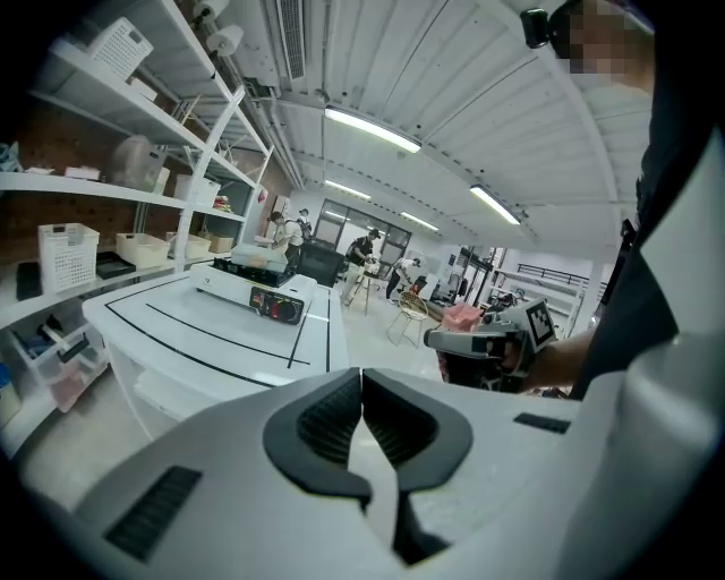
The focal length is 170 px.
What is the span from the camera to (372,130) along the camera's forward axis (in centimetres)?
160.4

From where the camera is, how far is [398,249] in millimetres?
4645

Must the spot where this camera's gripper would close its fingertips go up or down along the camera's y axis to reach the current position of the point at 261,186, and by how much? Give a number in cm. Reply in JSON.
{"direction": "up", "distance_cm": 138.4}

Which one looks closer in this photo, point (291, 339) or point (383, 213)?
point (291, 339)

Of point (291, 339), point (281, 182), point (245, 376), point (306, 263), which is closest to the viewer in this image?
point (245, 376)

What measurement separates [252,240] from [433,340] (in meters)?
2.80

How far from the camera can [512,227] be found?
116.93 inches

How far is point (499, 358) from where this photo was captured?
17.4 centimetres

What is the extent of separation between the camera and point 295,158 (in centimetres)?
333.9

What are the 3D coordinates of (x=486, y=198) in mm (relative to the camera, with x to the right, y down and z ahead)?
(1856, -1333, 2074)

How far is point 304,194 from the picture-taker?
436.3 cm

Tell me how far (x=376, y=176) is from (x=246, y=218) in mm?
3029

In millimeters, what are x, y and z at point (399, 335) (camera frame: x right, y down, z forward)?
(627, 832, 2842)

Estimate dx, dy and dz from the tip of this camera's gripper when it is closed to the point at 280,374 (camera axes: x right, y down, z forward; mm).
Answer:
(-148, 95, 148)

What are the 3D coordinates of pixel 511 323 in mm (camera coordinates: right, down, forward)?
(196, 48, 182)

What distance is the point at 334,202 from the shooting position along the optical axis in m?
4.40

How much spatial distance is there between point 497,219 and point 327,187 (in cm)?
431.9

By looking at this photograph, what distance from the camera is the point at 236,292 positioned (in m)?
0.38

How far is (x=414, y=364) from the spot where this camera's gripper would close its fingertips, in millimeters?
2333

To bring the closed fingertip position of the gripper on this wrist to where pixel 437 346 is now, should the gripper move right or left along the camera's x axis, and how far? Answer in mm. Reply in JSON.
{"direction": "right", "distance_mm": 84}

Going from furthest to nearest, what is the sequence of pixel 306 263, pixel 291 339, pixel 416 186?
pixel 416 186, pixel 306 263, pixel 291 339

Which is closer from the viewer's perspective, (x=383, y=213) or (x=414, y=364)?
(x=414, y=364)

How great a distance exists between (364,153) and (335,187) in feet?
5.61

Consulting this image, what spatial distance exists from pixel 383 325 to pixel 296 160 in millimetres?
4232

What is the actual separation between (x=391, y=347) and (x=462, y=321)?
1.96 m

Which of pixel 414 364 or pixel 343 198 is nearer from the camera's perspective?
pixel 414 364

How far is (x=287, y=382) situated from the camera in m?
0.25
